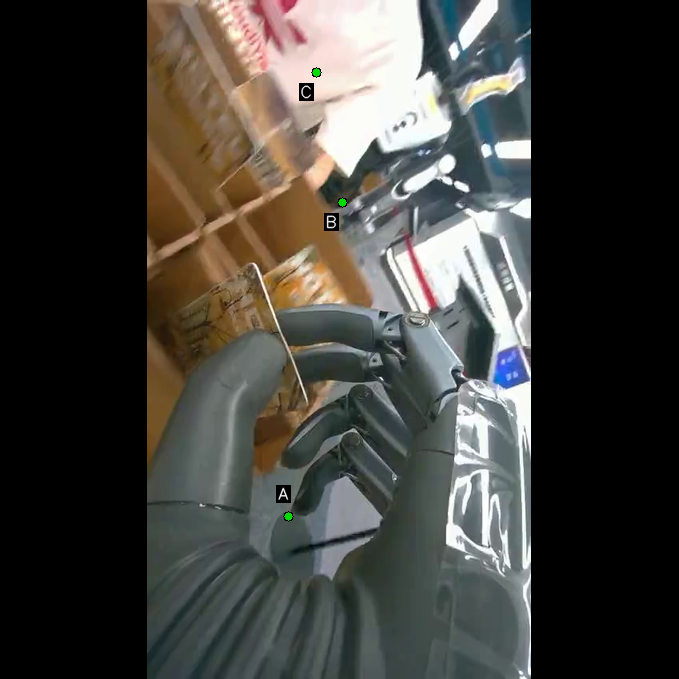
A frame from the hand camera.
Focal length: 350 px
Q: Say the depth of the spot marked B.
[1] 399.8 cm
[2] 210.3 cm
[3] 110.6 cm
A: [2] 210.3 cm
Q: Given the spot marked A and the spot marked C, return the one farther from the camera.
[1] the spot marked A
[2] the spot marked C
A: [1] the spot marked A
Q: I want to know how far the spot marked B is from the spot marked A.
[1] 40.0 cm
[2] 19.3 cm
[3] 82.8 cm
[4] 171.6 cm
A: [4] 171.6 cm
